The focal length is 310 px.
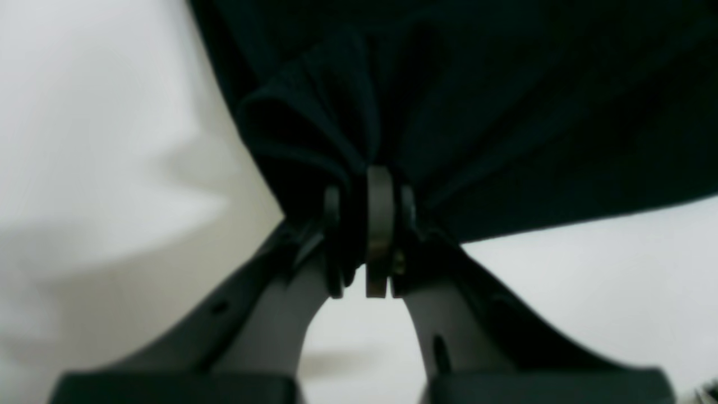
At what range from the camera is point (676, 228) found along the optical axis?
0.382 feet

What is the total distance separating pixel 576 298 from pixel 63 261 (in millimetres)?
248

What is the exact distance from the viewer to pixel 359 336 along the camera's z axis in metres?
0.138

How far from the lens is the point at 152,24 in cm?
13.1

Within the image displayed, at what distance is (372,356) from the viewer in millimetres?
139

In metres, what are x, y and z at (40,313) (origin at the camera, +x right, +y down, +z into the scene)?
(-0.180, 0.060, 0.165)

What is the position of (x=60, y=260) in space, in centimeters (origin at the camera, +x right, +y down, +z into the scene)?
(-16.0, 2.9, 15.7)

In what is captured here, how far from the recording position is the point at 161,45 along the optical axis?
0.132 metres

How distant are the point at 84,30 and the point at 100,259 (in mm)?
109

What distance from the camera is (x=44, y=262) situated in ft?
0.521

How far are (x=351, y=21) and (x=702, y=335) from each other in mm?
190

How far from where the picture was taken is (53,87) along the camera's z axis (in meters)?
0.143

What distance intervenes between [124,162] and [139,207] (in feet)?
0.073

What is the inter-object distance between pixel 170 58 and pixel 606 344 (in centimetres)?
22.3

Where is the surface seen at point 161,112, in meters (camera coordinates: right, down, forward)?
(-0.092, -0.042, 0.136)

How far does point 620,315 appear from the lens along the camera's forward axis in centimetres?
12.4

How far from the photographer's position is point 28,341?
0.558 feet

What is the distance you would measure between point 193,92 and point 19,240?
13.2 cm
